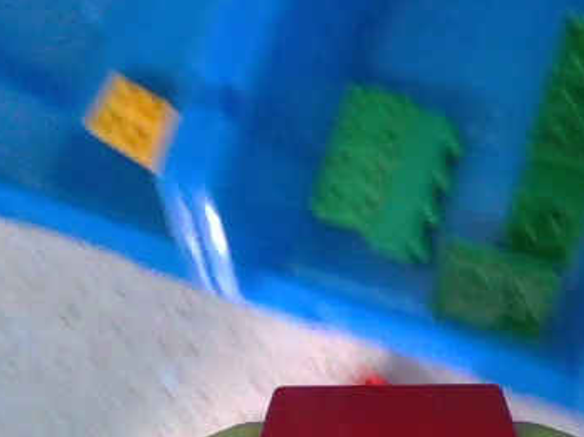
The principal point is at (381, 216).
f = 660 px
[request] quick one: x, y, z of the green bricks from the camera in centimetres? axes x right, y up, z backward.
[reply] (0.1, 2.1, -29.0)
